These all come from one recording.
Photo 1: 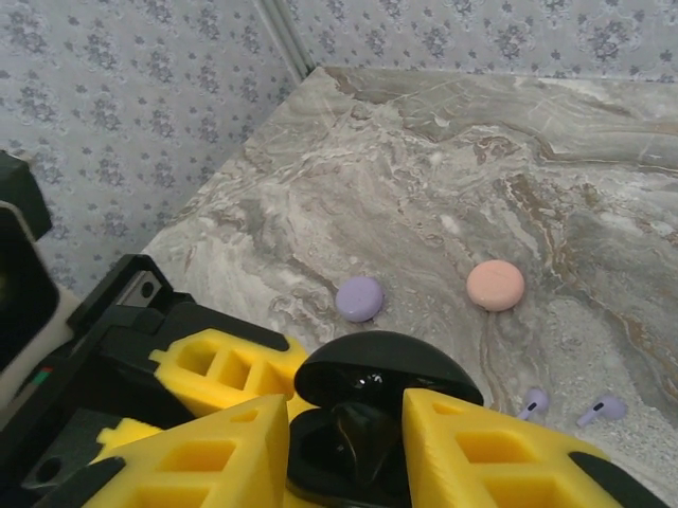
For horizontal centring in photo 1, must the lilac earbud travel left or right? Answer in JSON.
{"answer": "left"}

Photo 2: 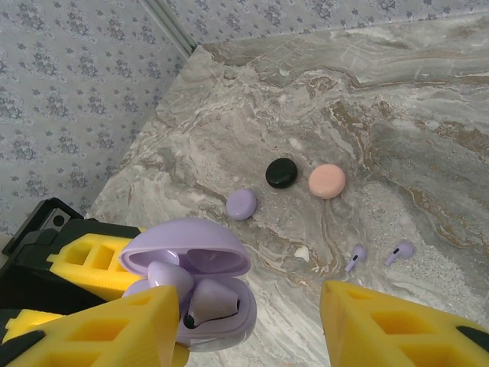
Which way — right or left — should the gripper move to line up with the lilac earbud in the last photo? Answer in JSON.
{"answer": "right"}

